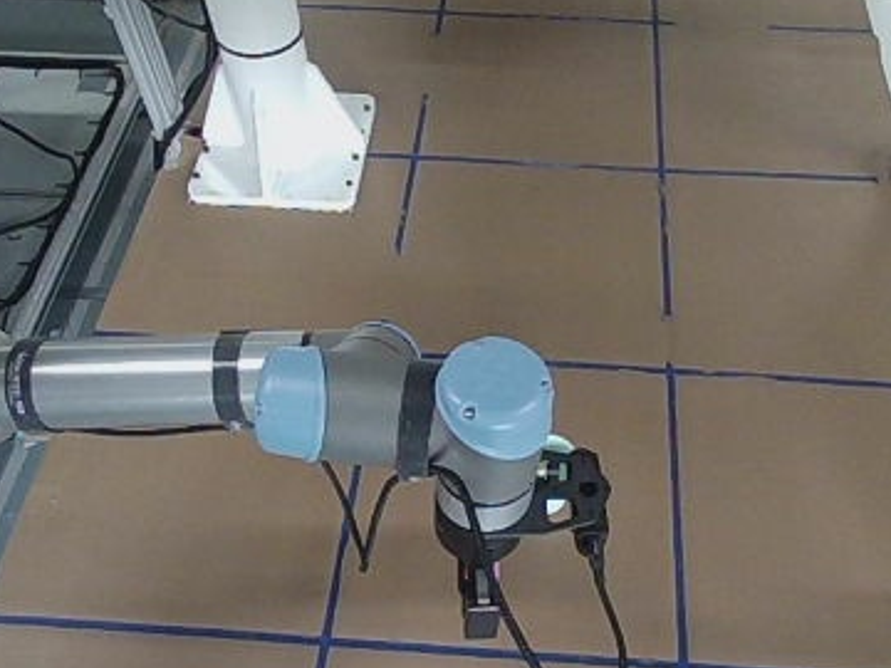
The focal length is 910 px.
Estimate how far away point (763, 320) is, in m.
1.292
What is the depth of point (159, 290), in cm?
131.1
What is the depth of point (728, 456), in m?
1.162
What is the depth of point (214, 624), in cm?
103.3
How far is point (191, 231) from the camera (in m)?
1.388
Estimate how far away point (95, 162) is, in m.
2.536
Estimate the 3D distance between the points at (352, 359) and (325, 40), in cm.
123.9
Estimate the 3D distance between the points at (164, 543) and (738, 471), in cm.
70.8
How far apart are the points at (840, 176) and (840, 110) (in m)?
0.178
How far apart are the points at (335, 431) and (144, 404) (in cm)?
21.6
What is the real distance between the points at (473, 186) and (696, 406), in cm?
51.7
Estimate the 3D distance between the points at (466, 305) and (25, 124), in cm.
191.9
